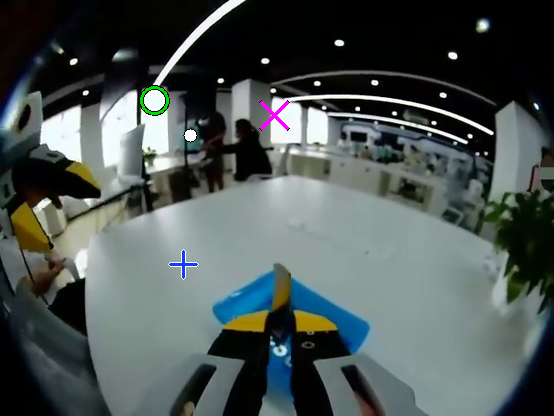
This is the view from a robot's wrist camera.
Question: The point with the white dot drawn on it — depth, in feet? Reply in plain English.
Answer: I'd say 5 feet.

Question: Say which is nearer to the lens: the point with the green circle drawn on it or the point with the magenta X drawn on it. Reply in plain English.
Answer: Closer: the point with the green circle drawn on it

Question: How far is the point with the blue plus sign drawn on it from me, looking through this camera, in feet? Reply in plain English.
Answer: Its depth is about 1 foot.

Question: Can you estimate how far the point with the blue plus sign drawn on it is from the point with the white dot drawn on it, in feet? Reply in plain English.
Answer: I'd say 5 feet.

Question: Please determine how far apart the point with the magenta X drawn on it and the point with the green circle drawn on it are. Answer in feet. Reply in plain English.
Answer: About 10 feet apart.

